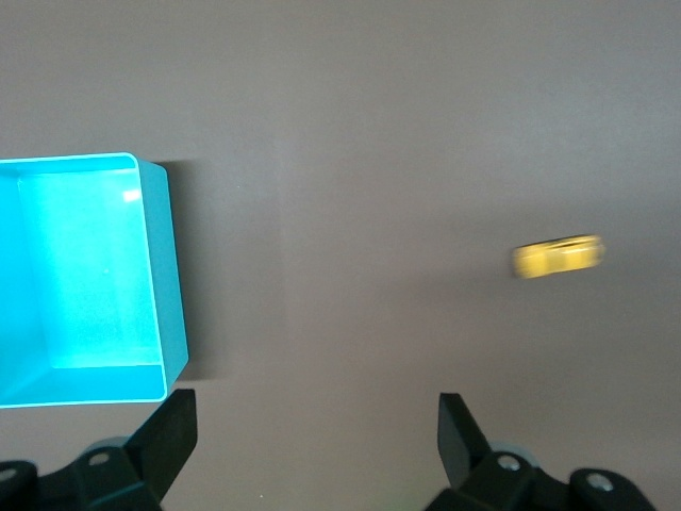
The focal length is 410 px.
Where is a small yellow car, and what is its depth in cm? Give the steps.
Pixel: (576, 252)
Edge pixels: (513, 264), (603, 247)
Span in the image = √((603 - 513)² + (264 - 247)²) = 92 px
True span ≈ 13.3 cm
Depth = focal length × true span / span in the image = 410 × 13.3 / 92 = 59.3 cm
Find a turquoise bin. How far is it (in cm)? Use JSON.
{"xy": [93, 324], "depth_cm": 63.1}
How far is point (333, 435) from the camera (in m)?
0.654
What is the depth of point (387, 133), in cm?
57.6
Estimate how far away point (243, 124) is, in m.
0.578
